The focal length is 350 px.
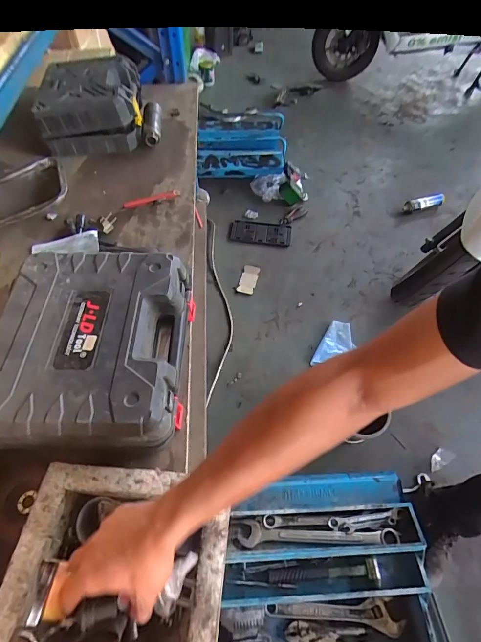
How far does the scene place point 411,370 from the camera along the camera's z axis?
0.947ft

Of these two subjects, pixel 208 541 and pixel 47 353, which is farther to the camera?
pixel 47 353

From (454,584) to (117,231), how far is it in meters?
1.27

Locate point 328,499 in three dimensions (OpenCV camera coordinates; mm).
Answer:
(233, 472, 915)

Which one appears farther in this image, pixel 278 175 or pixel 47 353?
pixel 278 175

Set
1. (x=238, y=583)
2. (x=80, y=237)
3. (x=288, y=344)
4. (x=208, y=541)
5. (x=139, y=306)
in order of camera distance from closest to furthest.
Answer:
(x=208, y=541) → (x=139, y=306) → (x=80, y=237) → (x=238, y=583) → (x=288, y=344)

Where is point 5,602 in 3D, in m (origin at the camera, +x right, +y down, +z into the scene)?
(-0.253, 0.303, 0.373)

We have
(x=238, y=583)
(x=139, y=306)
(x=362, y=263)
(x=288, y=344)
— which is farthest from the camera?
(x=362, y=263)

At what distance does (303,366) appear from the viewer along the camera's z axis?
4.145 ft

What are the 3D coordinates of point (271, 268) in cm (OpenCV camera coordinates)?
(13.2, -22.2, 147.7)

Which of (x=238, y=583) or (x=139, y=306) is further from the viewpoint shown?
(x=238, y=583)

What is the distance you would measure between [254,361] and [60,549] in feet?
2.94

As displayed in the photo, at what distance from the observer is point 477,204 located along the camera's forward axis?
1.03 m

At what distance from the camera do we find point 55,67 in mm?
858

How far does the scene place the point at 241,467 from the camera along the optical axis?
338 millimetres

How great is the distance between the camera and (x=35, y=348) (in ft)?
1.64

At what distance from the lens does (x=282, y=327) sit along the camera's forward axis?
4.363ft

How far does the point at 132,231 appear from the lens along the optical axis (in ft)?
2.46

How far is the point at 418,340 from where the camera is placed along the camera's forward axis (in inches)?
11.40

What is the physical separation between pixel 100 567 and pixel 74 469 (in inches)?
5.55

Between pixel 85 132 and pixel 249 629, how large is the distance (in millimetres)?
1223

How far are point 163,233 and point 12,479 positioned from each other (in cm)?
51.6

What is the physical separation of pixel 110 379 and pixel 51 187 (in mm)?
597
